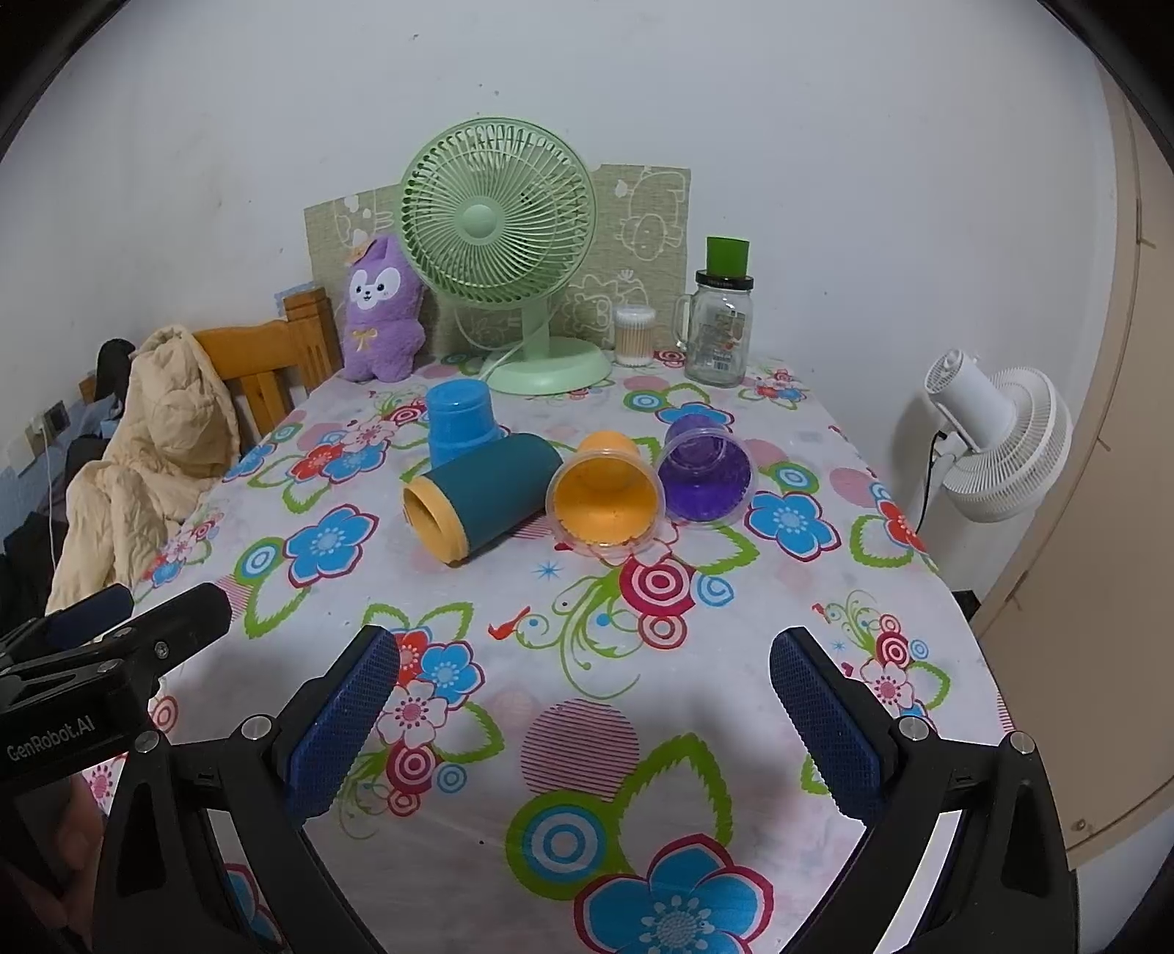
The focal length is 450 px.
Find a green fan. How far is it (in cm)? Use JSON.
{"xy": [495, 200], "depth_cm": 35.9}
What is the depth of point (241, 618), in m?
0.257
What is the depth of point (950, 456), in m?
0.553
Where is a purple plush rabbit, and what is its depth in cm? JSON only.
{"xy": [385, 332], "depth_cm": 55.3}
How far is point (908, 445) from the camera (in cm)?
72.3
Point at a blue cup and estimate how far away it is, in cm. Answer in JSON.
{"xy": [462, 422], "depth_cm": 33.9}
